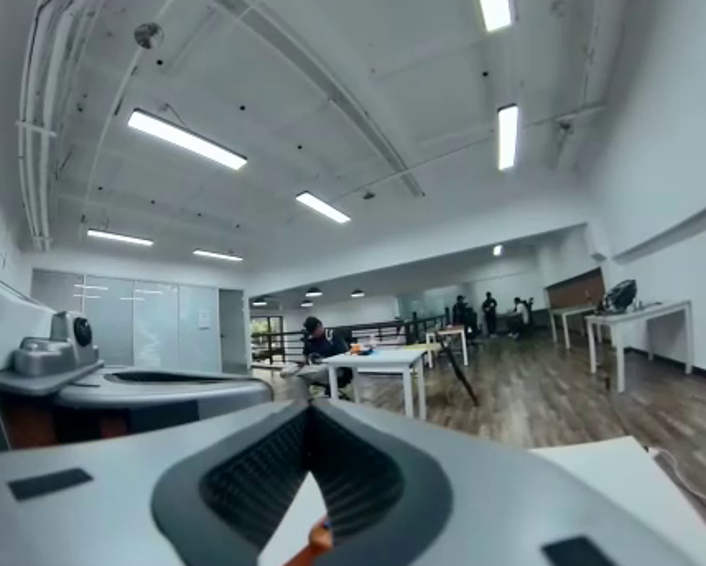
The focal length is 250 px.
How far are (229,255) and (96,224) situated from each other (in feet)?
10.07

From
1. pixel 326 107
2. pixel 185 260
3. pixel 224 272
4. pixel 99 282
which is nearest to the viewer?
pixel 326 107

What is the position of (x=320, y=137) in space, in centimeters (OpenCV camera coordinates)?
(-39.8, -196.3, 302.7)

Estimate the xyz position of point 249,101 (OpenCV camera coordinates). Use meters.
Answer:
(-1.096, -2.050, 2.233)

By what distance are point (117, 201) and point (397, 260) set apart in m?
5.41

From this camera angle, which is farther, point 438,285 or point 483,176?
point 438,285

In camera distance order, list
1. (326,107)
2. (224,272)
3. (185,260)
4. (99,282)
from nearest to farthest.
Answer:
(326,107), (99,282), (185,260), (224,272)

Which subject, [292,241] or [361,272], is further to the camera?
[292,241]

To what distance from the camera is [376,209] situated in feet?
16.66

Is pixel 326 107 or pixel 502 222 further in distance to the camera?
pixel 502 222

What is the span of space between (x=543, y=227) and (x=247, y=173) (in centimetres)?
491.7

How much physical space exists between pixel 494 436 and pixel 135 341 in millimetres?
5920

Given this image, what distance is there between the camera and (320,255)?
221.72 inches

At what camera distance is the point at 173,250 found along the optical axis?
4.90 meters

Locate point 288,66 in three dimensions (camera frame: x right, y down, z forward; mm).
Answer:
(-563, -2158, 1931)

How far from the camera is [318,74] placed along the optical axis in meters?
1.95

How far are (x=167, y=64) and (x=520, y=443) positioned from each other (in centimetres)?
448.5

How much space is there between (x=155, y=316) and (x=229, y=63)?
4.98m

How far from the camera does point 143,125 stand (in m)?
1.36

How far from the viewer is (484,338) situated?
580.4cm

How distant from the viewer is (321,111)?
2589 mm

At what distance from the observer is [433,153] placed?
3.49 m

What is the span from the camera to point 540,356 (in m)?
3.99
